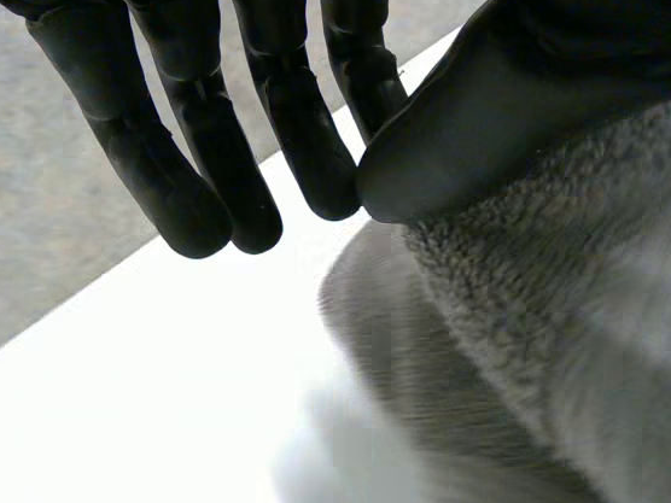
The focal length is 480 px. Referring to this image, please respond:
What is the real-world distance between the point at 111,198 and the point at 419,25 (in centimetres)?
57.0

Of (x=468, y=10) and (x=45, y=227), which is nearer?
(x=45, y=227)

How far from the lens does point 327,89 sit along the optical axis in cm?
75.8

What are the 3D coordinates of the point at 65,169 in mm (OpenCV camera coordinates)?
(-354, -108, 620)

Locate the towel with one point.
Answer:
(575,326)

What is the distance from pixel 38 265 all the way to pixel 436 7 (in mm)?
744

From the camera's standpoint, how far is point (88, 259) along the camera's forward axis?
0.656 meters

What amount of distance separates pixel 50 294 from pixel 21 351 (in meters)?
0.108

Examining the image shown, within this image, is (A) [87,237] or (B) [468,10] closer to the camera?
(A) [87,237]

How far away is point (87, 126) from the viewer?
0.621 m

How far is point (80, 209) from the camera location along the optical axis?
0.638 metres

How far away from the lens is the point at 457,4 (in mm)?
833

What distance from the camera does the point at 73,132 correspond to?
615mm

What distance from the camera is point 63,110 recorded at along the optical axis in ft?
1.986

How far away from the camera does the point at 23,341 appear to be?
58.5 centimetres

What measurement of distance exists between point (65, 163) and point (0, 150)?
0.072 m

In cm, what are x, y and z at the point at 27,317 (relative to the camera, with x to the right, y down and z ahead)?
(-41.8, 9.0, 63.5)

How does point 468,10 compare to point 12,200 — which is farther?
point 468,10
